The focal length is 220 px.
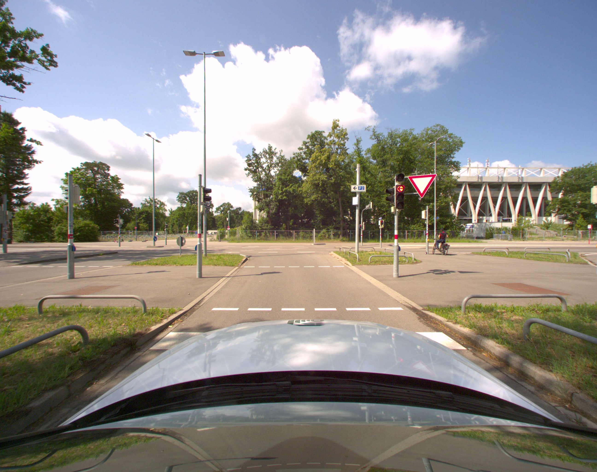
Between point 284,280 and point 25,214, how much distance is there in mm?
56019

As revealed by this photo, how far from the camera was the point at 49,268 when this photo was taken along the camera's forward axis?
9873 mm

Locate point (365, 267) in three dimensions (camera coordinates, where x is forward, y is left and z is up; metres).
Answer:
(9.67, -2.73, -1.42)

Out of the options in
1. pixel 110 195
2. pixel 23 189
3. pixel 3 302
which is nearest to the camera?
pixel 3 302

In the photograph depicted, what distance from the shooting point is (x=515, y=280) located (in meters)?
6.78

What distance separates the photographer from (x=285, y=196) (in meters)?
41.5

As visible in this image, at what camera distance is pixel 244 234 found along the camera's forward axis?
4329cm

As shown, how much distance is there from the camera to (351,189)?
15306 mm

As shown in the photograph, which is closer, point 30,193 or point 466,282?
point 466,282

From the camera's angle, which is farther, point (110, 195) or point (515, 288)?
point (110, 195)

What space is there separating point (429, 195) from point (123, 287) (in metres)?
47.4

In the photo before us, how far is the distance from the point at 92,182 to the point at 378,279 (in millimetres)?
79734

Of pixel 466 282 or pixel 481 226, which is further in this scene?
pixel 481 226

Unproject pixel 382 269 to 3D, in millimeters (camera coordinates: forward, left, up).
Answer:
(9157, -3279, -1416)

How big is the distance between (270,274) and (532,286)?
7767 millimetres

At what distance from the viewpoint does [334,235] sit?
43426 mm

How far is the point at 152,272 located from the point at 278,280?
5217 millimetres

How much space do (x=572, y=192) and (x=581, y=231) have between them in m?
26.4

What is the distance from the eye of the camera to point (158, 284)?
6513 millimetres

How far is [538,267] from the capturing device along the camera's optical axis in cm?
929

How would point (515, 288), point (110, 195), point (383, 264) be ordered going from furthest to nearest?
1. point (110, 195)
2. point (383, 264)
3. point (515, 288)

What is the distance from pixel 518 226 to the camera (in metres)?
50.0

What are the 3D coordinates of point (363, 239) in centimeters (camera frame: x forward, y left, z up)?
(4154, -1136, -89)
